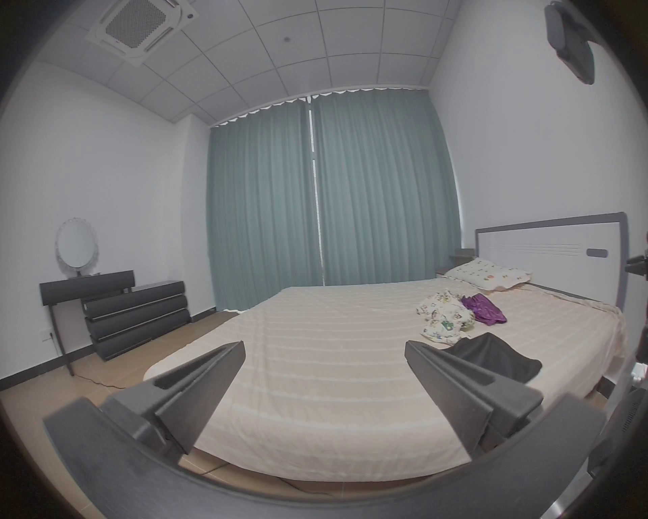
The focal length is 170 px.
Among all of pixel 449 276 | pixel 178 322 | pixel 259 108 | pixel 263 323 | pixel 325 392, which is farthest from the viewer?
pixel 259 108

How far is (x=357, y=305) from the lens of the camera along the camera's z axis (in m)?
1.05

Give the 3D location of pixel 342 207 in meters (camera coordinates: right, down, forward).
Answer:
(0.223, -0.584, 1.938)

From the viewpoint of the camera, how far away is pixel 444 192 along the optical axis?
1.74 metres

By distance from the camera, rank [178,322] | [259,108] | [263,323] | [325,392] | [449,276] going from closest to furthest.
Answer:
[325,392] < [263,323] < [449,276] < [178,322] < [259,108]

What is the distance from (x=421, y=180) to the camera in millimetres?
1773

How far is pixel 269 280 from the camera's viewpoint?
2129mm

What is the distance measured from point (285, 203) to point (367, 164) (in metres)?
1.08

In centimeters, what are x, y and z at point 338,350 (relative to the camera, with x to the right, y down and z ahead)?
(5.4, 32.5, 58.6)

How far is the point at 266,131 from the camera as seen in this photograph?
2001 mm

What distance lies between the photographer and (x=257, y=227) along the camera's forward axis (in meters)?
2.10

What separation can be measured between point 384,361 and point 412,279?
63.60 inches

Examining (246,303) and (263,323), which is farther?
(246,303)

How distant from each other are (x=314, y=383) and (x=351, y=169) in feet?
6.72

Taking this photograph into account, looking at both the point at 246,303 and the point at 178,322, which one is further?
the point at 246,303

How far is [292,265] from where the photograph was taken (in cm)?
206.7

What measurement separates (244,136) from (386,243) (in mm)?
2420

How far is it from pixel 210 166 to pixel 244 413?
2.98 meters

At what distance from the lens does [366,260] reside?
6.354ft

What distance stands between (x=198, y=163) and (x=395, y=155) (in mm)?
2663

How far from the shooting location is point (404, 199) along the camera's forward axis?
5.976 ft

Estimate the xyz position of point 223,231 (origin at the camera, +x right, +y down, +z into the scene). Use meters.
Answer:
(-1.364, -0.377, 2.188)
